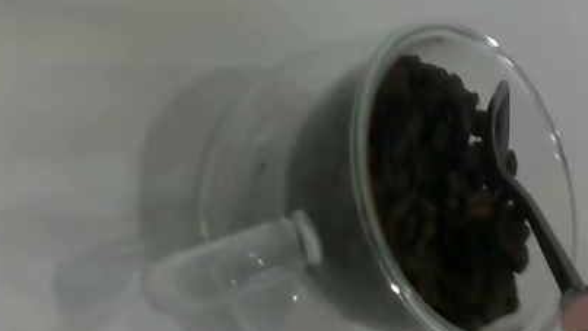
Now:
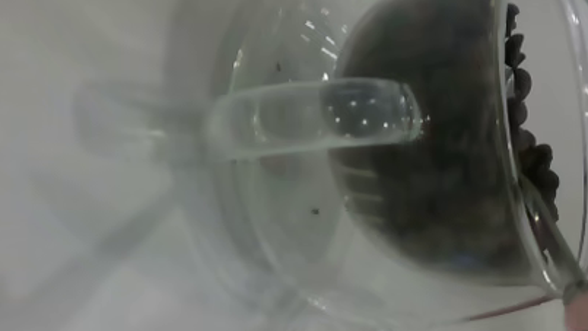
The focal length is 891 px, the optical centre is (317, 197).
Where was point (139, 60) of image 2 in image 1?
[114, 220]
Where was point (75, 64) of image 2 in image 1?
[49, 249]
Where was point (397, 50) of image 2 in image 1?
[306, 170]
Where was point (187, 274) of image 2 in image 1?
out of view
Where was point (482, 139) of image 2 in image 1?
[369, 250]
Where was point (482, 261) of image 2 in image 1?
out of view
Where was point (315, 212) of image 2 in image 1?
hidden
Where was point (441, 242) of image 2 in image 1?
[388, 327]
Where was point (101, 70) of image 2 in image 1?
[76, 244]
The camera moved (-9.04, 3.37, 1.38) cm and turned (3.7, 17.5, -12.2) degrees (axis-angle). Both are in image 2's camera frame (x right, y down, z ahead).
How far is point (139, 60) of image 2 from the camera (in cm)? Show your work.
Match in image 1: (114, 220)
Lens distortion: small
Without the rotation = (114, 220) rotated by (-3.7, -17.5, 12.2) degrees = (-210, 204)
Parallax in x = -210 - 139 = -349 px
Pixels from centre = -210 - 317 = -527 px
Depth = (focal length * move right - pixels from centre * move ahead) / parallax = (891 * (-9.04) - (-527) * 1.38) / (-349) = (-8054.64 - (-727.26)) / (-349) = -7327.38 / (-349) = 21.0 cm
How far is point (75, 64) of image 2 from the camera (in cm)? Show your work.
Match in image 1: (49, 249)
Lens distortion: small
Without the rotation = (49, 249) rotated by (-3.7, -17.5, 12.2) degrees = (-302, 220)
Parallax in x = -302 - 75 = -377 px
Pixels from centre = -302 - 317 = -619 px
Depth = (focal length * move right - pixels from centre * move ahead) / parallax = (891 * (-9.04) - (-619) * 1.38) / (-377) = (-8054.64 - (-854.22)) / (-377) = -7200.42 / (-377) = 19.1 cm
